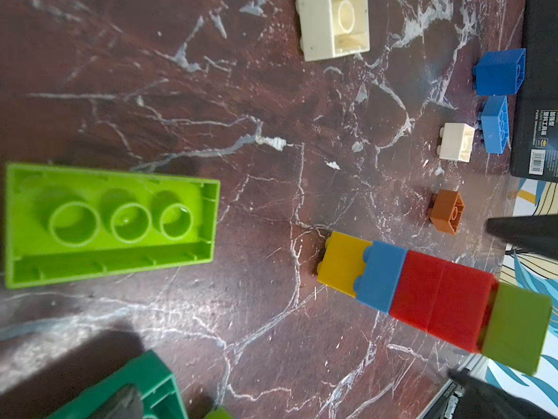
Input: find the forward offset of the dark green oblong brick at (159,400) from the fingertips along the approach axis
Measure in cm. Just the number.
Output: 1.5
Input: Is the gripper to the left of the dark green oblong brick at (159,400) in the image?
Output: No.
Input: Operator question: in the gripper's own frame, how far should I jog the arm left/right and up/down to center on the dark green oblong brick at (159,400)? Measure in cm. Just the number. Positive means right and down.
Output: -5.2, 2.4
